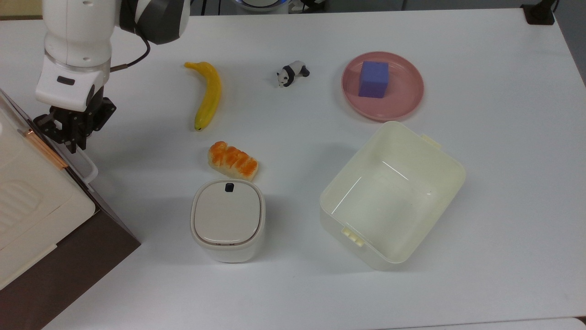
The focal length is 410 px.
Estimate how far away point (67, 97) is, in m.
0.554
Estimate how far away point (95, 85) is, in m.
0.584
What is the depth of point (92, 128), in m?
0.732
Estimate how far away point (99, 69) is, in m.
0.585
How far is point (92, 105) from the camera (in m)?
0.641
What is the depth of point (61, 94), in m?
0.552
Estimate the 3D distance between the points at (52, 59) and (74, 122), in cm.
13.7
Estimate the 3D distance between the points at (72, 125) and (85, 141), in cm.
6.9
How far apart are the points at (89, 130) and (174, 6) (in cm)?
28.4
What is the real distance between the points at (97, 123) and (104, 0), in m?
0.276
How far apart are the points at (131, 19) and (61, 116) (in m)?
0.197
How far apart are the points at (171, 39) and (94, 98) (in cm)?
15.0
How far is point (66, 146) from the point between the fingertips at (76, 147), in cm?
2.5
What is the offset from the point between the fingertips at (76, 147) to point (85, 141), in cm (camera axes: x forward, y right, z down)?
-1.1, 2.3, -1.0
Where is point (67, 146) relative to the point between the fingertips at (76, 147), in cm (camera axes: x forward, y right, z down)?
-2.8, 0.0, 0.0
